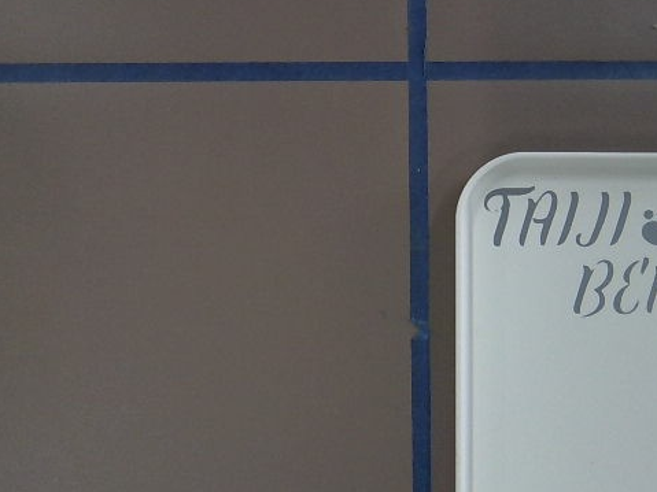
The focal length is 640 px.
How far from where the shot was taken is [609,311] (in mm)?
342

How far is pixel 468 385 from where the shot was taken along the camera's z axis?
33.8 cm

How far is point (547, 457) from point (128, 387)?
8.90 inches

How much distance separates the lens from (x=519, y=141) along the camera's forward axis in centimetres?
33.9

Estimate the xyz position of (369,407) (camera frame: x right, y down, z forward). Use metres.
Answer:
(0.022, 0.086, 0.342)

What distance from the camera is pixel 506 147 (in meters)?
0.34

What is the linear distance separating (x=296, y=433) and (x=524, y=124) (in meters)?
0.20

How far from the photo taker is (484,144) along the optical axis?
0.34 m

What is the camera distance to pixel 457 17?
1.101 feet

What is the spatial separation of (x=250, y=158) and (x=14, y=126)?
4.87 inches

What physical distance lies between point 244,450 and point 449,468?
0.11 metres

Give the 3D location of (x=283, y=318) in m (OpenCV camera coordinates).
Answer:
(-0.024, 0.038, 0.338)

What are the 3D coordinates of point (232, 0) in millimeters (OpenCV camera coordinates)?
(-50, -128, 331)

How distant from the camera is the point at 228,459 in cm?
34.0

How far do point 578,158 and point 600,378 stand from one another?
0.12 metres

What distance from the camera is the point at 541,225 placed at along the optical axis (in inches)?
13.34

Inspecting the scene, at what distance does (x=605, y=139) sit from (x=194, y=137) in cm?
21.8

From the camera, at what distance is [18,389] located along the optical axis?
0.34 m
